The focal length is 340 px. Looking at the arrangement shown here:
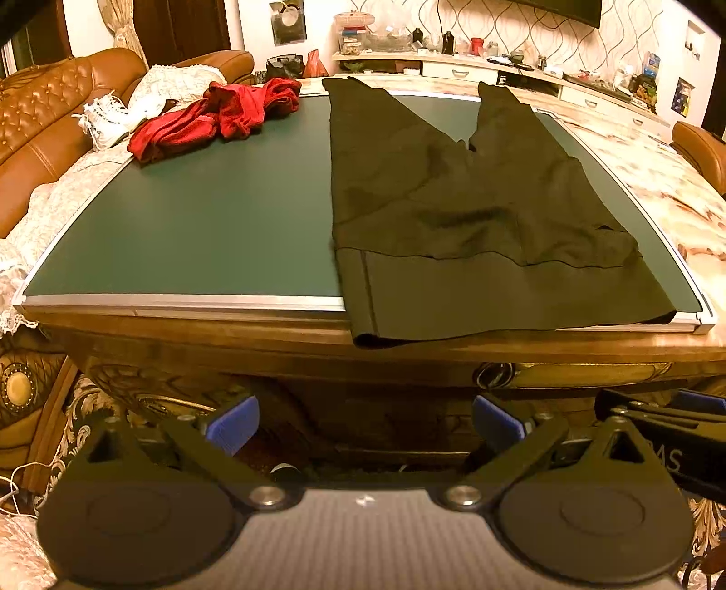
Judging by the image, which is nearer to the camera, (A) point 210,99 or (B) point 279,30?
(A) point 210,99

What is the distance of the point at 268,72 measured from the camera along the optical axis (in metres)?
1.763

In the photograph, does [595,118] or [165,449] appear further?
[595,118]

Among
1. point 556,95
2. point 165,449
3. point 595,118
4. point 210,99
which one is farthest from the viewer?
point 556,95

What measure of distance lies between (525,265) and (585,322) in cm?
6.8

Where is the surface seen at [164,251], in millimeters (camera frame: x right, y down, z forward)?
(-203, -61, 292)

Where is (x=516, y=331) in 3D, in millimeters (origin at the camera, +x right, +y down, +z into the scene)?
(113, 14, 235)

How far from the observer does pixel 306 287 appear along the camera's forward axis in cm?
25.2

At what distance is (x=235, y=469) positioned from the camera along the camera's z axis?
65 millimetres

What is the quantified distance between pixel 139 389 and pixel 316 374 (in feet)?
1.063

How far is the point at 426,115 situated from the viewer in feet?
1.621

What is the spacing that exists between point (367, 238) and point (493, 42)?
2388mm

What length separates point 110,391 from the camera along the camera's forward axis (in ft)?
1.484

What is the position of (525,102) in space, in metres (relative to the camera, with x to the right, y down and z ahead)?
(0.399, -0.524, 0.650)

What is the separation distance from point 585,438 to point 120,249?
1.389ft

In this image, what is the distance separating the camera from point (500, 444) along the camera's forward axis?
10.5cm

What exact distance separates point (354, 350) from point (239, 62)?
67.74 inches

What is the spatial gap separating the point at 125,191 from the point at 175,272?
276 mm

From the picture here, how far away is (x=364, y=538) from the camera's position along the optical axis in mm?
47

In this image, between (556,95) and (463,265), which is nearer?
(463,265)

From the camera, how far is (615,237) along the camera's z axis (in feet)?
0.881

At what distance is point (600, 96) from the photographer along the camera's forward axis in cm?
145.8

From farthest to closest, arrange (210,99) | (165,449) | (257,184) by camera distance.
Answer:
(210,99) → (257,184) → (165,449)
